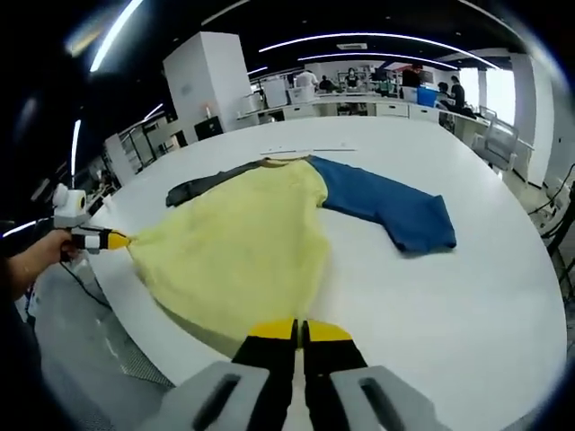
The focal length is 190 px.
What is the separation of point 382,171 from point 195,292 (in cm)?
38.1

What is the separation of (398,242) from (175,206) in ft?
1.585

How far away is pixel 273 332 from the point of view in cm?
9.2

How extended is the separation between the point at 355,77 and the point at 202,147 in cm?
547.1

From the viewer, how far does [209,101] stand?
80.19 inches

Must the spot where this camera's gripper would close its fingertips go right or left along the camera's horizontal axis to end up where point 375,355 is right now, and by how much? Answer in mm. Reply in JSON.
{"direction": "right", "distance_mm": 55}

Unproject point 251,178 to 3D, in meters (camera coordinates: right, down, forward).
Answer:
(-0.100, -0.116, 0.399)

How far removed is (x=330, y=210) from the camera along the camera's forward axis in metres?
0.281

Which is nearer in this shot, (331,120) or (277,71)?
(331,120)

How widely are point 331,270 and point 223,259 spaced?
4.69 inches

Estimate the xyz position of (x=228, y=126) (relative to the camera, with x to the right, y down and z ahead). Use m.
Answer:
(-0.995, -1.534, 2.343)

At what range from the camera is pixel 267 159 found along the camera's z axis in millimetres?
486

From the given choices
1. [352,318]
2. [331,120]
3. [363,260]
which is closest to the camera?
[352,318]

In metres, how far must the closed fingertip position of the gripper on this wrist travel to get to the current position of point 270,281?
0.060

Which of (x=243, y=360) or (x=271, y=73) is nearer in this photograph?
(x=243, y=360)

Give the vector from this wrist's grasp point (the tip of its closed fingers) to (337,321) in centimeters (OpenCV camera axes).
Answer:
(2.6, 2.8, 2.9)

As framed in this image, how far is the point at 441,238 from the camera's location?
192 mm

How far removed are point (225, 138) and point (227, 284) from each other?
1.062m

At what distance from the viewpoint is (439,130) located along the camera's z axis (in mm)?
593

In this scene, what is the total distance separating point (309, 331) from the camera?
0.095 meters

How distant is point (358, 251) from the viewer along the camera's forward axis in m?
0.213

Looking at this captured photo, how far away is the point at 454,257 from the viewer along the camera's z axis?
0.172 m

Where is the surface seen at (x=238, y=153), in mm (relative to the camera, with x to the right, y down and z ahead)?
(-211, -279, 626)

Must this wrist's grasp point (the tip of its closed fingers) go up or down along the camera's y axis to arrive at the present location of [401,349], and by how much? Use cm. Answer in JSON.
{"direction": "down", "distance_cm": 4.7}

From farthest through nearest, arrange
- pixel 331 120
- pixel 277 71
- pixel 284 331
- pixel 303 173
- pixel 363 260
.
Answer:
pixel 277 71 > pixel 331 120 > pixel 303 173 > pixel 363 260 > pixel 284 331

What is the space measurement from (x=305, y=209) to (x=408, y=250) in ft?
0.463
